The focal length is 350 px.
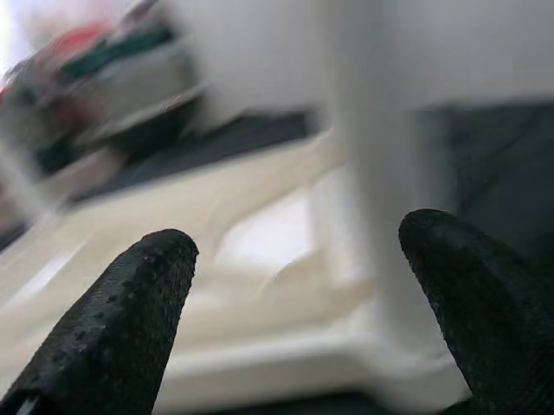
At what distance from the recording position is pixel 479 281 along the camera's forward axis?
0.068 m

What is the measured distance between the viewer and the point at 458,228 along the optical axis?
8.0cm

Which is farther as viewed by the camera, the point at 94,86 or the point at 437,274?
the point at 94,86

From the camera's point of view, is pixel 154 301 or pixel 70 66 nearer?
pixel 154 301

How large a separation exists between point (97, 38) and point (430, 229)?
109.0cm

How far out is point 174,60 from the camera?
93.5 centimetres

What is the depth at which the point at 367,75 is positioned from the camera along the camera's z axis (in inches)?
5.25

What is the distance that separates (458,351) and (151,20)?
3.483ft

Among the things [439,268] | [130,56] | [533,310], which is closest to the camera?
[533,310]

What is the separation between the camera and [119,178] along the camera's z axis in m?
0.772

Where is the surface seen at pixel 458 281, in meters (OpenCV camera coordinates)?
(0.038, 0.016, 0.075)

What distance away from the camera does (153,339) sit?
0.071 metres

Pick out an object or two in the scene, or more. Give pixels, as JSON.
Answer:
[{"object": "blurred leg", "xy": [381, 200]}]

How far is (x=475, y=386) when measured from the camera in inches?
2.81

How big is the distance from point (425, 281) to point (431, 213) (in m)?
0.017

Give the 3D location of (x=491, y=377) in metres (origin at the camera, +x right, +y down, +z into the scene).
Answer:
(0.040, 0.032, 0.067)

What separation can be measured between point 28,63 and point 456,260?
1.293m

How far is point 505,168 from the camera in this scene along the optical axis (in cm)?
38.8
